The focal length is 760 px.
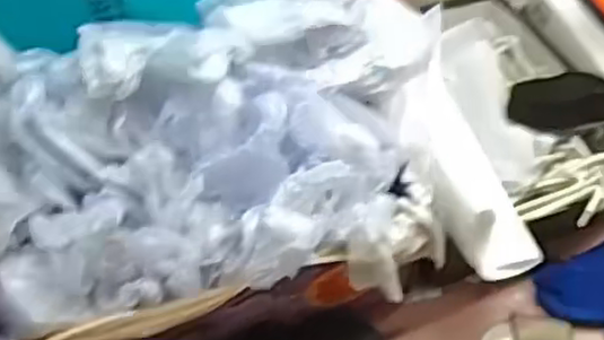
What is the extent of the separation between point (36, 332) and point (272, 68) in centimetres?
29.4

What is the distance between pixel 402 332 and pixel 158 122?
0.314 meters

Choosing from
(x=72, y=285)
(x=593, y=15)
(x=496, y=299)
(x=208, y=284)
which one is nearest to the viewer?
(x=72, y=285)

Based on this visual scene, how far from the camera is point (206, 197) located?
0.674 m

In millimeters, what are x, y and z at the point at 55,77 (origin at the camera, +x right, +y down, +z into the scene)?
(-229, -86, 705)

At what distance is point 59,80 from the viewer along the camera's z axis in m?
0.708

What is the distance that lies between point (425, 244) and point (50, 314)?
0.317 m

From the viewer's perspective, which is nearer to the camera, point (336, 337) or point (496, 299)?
point (336, 337)

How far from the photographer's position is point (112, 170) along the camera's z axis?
677mm

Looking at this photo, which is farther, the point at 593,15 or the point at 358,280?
the point at 593,15

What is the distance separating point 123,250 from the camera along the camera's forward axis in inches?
23.93

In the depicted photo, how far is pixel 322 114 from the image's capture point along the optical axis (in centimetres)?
67.9

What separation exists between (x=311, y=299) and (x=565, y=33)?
17.28 inches

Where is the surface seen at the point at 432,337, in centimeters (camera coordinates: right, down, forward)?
(12.9, 16.4, 76.0)

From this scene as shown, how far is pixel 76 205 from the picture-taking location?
26.67 inches

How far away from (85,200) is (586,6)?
603 millimetres

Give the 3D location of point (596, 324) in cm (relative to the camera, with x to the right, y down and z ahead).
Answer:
(28.9, 15.1, 75.6)

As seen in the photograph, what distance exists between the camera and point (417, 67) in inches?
28.04

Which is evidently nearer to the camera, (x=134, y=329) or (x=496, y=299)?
(x=134, y=329)

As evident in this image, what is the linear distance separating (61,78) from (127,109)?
7.1 cm

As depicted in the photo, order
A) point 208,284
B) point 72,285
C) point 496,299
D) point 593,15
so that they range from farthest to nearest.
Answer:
point 593,15 > point 496,299 > point 208,284 > point 72,285

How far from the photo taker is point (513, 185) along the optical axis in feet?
2.446

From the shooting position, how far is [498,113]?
0.774 metres
